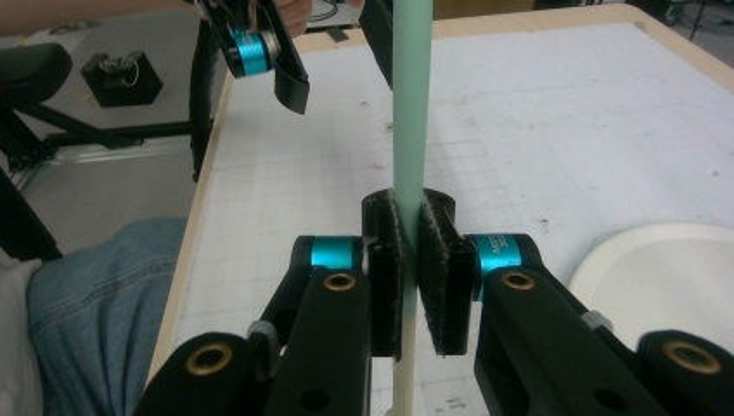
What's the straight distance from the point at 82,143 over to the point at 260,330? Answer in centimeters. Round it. That's roughly 171 centimeters.
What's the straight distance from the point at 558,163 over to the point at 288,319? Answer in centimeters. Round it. That's roughly 30 centimeters.
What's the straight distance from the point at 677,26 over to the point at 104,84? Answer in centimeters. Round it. That's roughly 266 centimeters.
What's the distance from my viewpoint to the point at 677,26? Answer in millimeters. I'd estimate 1858 millimeters.
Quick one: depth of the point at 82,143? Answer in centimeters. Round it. Around 139 centimeters.
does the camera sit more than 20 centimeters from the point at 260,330 no
